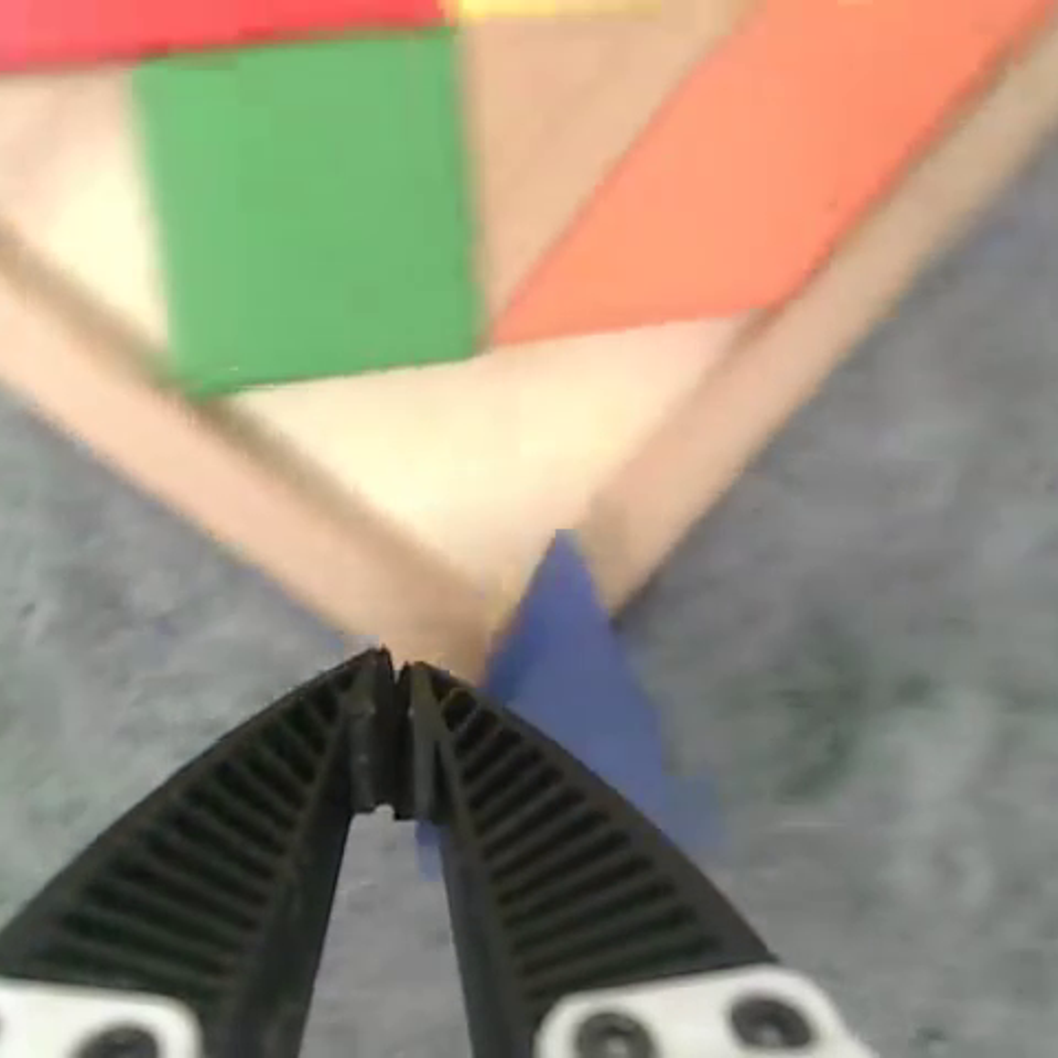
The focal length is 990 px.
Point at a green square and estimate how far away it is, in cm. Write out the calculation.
Pixel: (309, 186)
Opposite edges: (160, 229), (468, 192)
Size in the image = √((468 - 160)² + (229 - 192)²) = 310 px
Real size ≈ 3.6 cm
Distance = focal length × real size / size in the image = 990 × 3.6 / 310 = 11.5 cm
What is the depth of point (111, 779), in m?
0.141
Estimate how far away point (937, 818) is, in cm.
15.2
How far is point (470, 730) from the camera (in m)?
0.114
